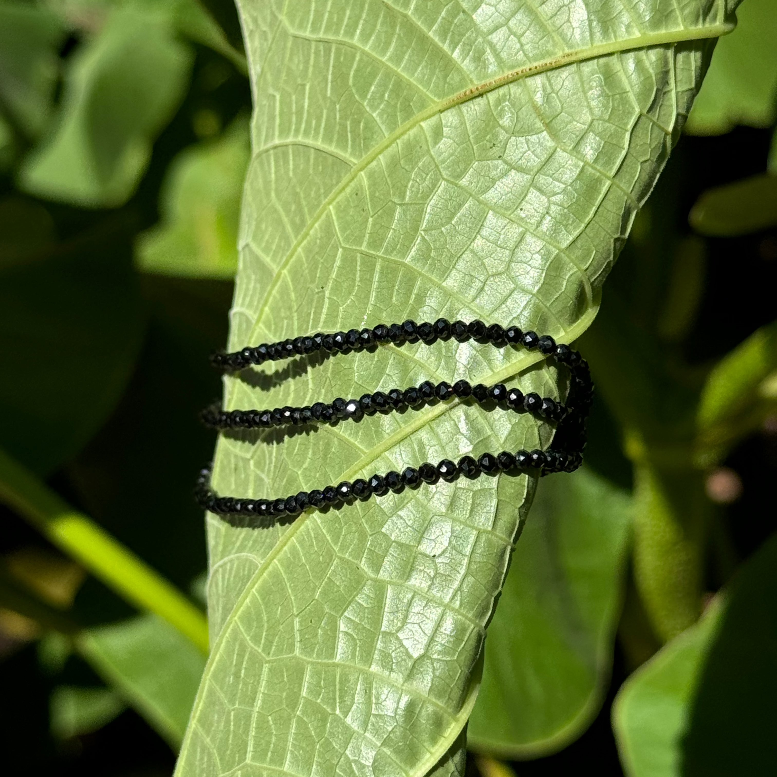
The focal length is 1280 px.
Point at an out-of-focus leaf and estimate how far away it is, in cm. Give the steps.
Position in the image: (553, 619)
Endpoints: (516, 757), (595, 475)
Apparent span = √((595 − 516)² + (757 − 475)²) = 293 px
True span ≈ 6.4 cm
Depth = focal length × true span ÷ apparent span = 1280 × 6.4 ÷ 293 = 28.0 cm
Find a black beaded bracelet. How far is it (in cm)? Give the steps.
Position in the image: (404, 399)
Endpoints: (202, 471), (590, 387)
Apparent span = √((590 − 202)² + (471 − 387)²) = 397 px
True span ≈ 5.9 cm
Depth = focal length × true span ÷ apparent span = 1280 × 5.9 ÷ 397 = 19.0 cm
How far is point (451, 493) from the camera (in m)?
0.182
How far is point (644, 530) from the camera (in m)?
0.286
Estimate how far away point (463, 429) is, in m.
0.184
